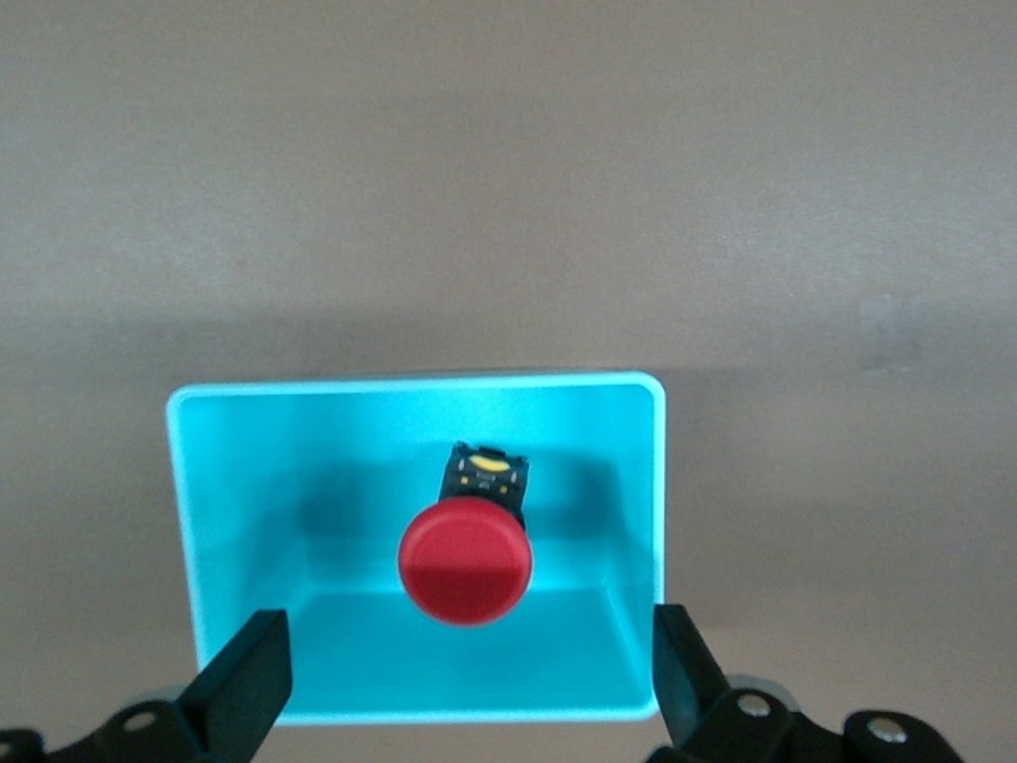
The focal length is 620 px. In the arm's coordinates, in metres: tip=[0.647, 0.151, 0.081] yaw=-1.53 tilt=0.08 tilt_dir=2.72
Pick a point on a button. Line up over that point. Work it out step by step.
Button: pixel (463, 561)
Where the gripper would land: (478, 599)
Offset right in the image: about -0.005 m
Offset up in the image: about 0.012 m
Image right, in the arm's axes = (cos(yaw), sin(yaw)) = (cos(-1.53), sin(-1.53)) = (0.041, -0.999)
Image up, in the arm's axes = (-sin(yaw), cos(yaw)) = (0.999, 0.041)
Move = offset right * image right + offset up * image up = -0.005 * (0.041, -0.999) + 0.012 * (0.999, 0.041) = (0.012, 0.005) m
Goal = tip + move = (0.647, 0.151) + (0.012, 0.005) = (0.659, 0.156) m
Length of the move = sqrt(0.012^2 + 0.005^2) = 0.013 m
Already lined up (within 0.02 m)? 0.013 < 0.02, so yes
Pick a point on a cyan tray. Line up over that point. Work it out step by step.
Cyan tray: pixel (239, 477)
Where the gripper would land: (478, 599)
Offset right in the image: about -0.081 m
Offset up in the image: about 0.028 m
Image right, in the arm's axes = (cos(yaw), sin(yaw)) = (cos(-1.53), sin(-1.53)) = (0.041, -0.999)
Image up, in the arm's axes = (-sin(yaw), cos(yaw)) = (0.999, 0.041)
Move = offset right * image right + offset up * image up = -0.081 * (0.041, -0.999) + 0.028 * (0.999, 0.041) = (0.025, 0.082) m
Goal = tip + move = (0.647, 0.151) + (0.025, 0.082) = (0.672, 0.233) m
Length of the move = sqrt(0.025^2 + 0.082^2) = 0.086 m
Already lined up (within 0.02 m)? 0.086 >= 0.02, so no
